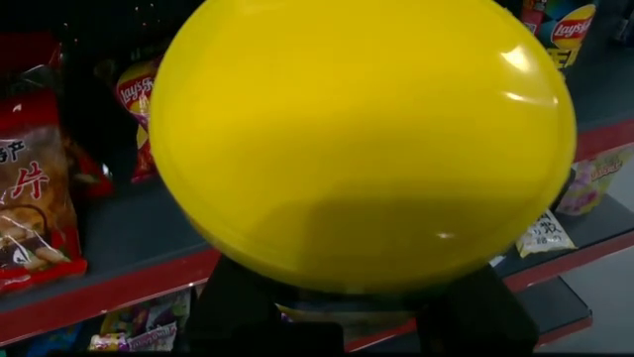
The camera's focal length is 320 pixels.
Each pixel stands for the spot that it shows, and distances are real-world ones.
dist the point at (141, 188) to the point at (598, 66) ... 31.4 inches
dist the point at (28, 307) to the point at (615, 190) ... 50.3 inches
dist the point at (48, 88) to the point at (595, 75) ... 34.1 inches
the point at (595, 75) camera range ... 20.9 inches
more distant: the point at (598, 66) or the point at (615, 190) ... the point at (615, 190)
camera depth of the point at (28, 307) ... 15.2 inches
